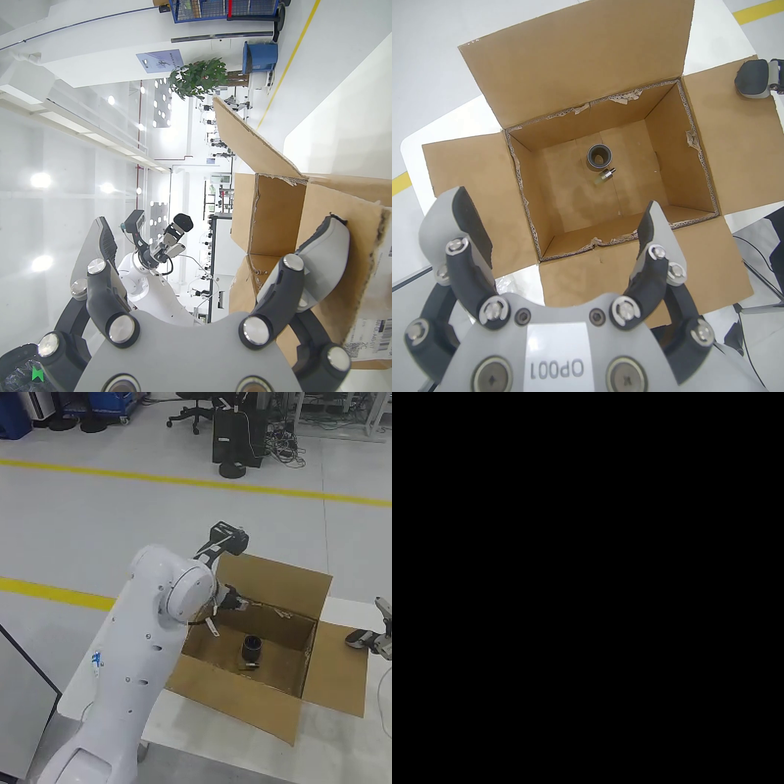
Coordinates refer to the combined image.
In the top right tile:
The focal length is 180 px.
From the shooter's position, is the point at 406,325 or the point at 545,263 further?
the point at 406,325

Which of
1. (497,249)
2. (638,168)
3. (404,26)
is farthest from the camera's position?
(404,26)

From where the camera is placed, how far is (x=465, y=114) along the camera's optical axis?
0.43 metres

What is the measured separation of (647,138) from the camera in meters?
0.45

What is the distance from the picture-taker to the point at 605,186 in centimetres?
44.4

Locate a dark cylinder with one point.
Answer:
(599, 157)

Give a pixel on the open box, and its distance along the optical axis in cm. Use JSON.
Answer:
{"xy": [674, 148], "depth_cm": 36.6}

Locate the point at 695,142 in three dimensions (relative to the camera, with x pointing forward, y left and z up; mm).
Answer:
(302, -173, 85)

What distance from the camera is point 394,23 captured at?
0.94m

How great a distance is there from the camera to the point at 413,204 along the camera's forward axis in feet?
3.24

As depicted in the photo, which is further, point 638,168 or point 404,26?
point 404,26

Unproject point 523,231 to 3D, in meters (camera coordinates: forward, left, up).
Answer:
(0.277, 0.104, -0.058)

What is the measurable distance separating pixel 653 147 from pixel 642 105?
4.71 inches

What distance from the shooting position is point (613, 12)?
0.654 feet

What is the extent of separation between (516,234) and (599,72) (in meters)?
0.27

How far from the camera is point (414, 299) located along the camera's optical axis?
565 millimetres

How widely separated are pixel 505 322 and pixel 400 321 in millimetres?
837

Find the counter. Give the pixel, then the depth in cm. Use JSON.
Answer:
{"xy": [436, 130], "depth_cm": 42.3}

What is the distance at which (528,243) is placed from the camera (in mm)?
279

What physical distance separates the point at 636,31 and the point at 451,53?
142.9 centimetres
